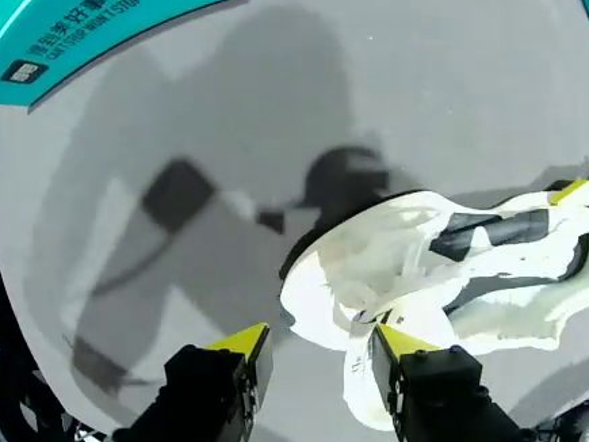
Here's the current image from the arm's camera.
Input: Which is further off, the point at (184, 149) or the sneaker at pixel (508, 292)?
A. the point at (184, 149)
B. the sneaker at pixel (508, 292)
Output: A.
